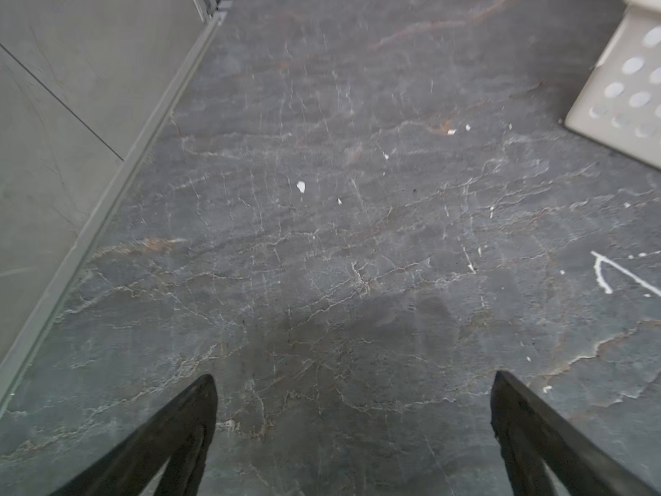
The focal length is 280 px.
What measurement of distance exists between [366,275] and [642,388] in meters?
0.152

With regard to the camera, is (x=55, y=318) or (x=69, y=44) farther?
(x=69, y=44)

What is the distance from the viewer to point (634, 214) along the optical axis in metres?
0.165

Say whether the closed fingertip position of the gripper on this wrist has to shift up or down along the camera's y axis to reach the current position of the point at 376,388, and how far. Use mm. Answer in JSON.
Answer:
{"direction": "down", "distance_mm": 23}

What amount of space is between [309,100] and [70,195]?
23.6 cm

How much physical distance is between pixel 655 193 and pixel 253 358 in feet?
0.925

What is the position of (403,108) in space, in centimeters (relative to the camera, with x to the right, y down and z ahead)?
(6.6, -11.7, 24.0)

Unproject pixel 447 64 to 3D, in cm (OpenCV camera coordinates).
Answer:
(11.4, -16.7, 25.6)

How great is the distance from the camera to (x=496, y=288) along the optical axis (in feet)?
0.529

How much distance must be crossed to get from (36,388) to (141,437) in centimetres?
17.4

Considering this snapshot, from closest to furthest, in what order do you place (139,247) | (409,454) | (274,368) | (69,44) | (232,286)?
(409,454)
(274,368)
(232,286)
(139,247)
(69,44)

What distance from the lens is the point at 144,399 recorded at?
17.0cm

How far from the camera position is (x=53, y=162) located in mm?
263

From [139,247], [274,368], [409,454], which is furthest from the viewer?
[139,247]

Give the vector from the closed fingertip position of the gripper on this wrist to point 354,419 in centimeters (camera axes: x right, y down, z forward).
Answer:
(0.4, 3.6, 5.0)

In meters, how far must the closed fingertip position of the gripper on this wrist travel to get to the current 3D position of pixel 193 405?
0.050

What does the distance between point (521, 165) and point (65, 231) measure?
39.0cm

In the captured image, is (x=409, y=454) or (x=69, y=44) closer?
(x=409, y=454)

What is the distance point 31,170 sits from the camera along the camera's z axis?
24.7 cm

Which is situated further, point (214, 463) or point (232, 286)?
point (232, 286)

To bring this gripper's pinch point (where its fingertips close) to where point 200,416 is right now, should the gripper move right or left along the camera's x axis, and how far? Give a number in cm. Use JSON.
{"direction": "left", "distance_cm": 4.9}

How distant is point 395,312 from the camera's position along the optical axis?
16.6 cm

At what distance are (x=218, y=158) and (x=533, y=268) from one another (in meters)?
0.251

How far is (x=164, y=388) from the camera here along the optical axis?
171 mm

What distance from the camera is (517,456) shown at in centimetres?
8.0

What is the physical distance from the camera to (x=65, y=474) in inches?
6.32

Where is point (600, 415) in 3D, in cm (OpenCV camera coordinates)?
(13.3, 7.8, 12.7)
